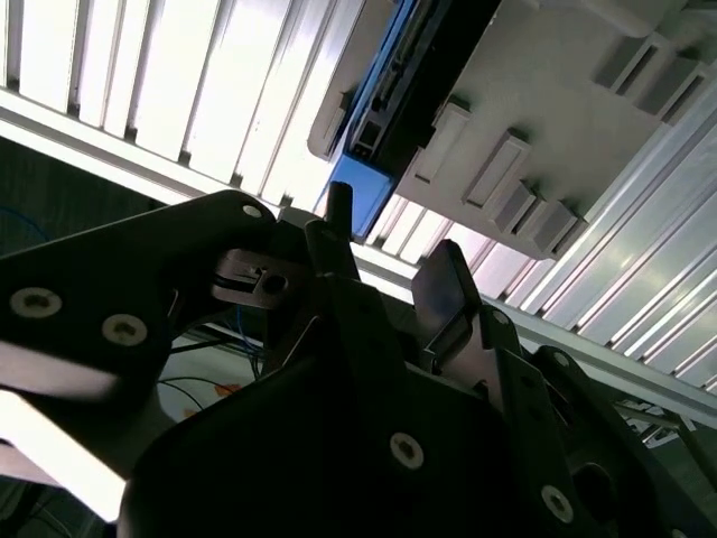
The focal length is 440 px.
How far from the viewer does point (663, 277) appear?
1.182ft

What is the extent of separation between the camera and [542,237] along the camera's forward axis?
0.33m

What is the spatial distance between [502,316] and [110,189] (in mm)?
1362

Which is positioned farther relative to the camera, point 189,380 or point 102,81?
point 189,380

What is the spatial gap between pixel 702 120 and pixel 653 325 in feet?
0.59

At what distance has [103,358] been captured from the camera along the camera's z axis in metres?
0.06

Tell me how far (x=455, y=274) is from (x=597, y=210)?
25.0 cm

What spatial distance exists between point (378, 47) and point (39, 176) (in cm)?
132.4

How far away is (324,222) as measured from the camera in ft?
0.40

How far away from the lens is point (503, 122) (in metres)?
0.29

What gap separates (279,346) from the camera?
102mm

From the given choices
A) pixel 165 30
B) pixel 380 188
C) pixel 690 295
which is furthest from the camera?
pixel 690 295

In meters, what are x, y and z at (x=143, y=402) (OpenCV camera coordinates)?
(-0.033, 0.021, 0.069)

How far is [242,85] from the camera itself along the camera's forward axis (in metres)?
0.29

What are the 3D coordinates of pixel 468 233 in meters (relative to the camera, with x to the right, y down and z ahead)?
(0.087, -0.026, 0.348)

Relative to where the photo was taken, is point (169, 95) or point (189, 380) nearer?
point (169, 95)

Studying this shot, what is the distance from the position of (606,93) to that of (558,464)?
283 mm

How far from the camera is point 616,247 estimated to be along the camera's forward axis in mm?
347

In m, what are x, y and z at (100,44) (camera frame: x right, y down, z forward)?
(-0.166, -0.144, 0.284)

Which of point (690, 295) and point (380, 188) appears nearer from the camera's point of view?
point (380, 188)

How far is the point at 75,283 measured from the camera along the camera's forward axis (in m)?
0.07

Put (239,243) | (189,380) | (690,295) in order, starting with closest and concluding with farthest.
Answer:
(239,243) < (690,295) < (189,380)

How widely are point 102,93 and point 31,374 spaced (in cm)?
30.2
